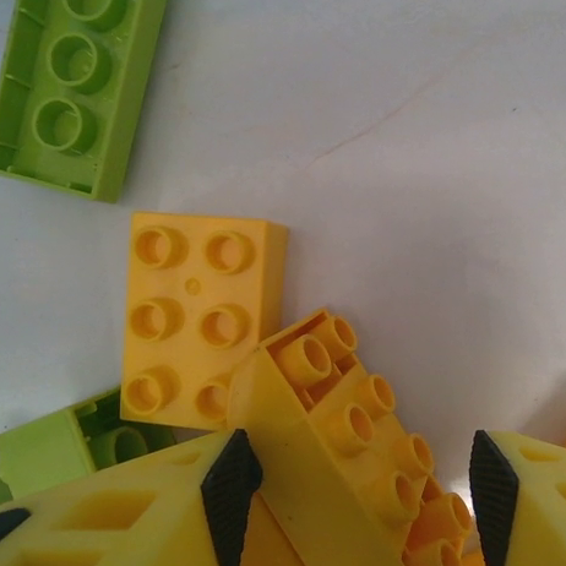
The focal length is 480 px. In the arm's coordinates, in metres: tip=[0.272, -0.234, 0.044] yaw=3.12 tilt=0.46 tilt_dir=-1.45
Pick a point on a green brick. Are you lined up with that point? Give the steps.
Green brick: pixel (80, 47)
Where the gripper would land: (360, 455)
Error right in the picture ≈ -0.070 m
Error up in the picture ≈ 0.094 m
Picture right, in the arm's axes = (cos(yaw), sin(yaw)) = (cos(3.12), sin(3.12)) = (-1.000, 0.022)
Picture up, in the arm's axes = (-sin(yaw), cos(yaw)) = (-0.022, -1.000)
Move = error right * picture right + error up * picture up = -0.070 * (-1.000, 0.022) + 0.094 * (-0.022, -1.000) = (0.068, -0.096) m
Target = tip + move = (0.272, -0.234) + (0.068, -0.096) = (0.340, -0.330) m
Length of the move = sqrt(0.068^2 + (-0.096)^2) = 0.118 m
Lined up (within 0.02 m)? 0.118 >= 0.02, so no
